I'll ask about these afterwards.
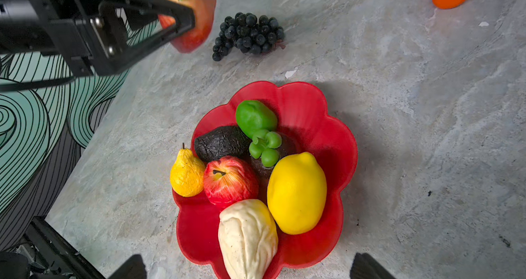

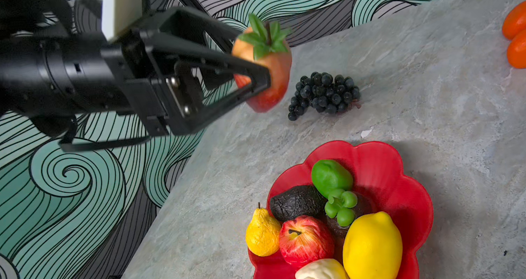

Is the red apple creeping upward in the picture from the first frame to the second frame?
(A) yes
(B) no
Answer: B
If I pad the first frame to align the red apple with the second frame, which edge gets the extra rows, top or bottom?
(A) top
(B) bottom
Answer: A
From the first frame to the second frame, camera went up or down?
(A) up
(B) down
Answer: A
